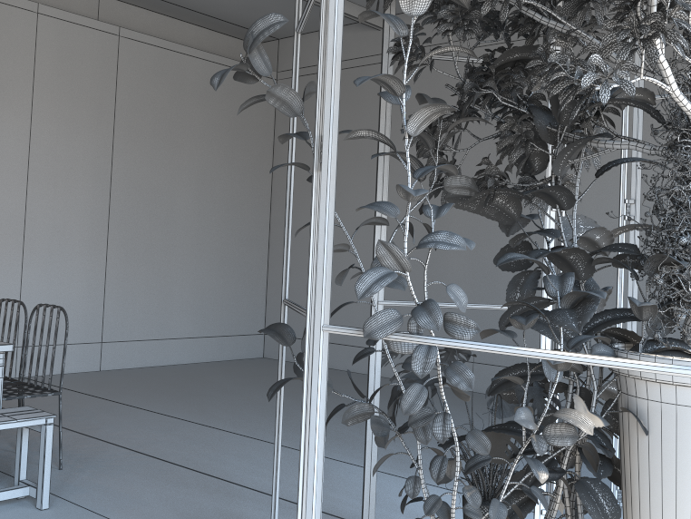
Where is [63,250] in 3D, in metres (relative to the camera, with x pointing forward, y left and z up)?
(8.50, 3.02, 0.09)

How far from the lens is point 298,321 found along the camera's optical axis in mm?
10444

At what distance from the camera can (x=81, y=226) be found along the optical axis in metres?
8.65

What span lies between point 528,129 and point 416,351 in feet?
3.94

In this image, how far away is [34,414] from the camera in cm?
412

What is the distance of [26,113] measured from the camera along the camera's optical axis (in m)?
8.11

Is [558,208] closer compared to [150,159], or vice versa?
[558,208]

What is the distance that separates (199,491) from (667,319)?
9.64ft

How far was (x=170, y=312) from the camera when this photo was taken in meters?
9.62

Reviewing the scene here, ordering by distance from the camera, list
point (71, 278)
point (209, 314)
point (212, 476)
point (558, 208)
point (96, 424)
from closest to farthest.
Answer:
1. point (558, 208)
2. point (212, 476)
3. point (96, 424)
4. point (71, 278)
5. point (209, 314)

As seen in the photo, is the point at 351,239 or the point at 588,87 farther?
the point at 351,239

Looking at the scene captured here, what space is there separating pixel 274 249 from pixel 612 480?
26.7 feet

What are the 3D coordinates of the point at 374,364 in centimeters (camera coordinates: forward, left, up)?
(351, -12, -45)

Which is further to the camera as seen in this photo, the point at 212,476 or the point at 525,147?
the point at 212,476

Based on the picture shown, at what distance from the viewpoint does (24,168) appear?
26.6ft

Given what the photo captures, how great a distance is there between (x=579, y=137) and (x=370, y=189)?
688 centimetres

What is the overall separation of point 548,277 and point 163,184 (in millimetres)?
7610

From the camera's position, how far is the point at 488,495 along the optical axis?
3.42 meters

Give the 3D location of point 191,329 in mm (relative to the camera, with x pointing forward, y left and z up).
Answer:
(9878, 1892, -863)

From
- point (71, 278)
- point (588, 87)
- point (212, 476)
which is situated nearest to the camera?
point (588, 87)

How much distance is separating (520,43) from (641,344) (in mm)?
6508

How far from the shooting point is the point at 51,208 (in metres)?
8.37

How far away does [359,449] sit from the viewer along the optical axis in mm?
5805
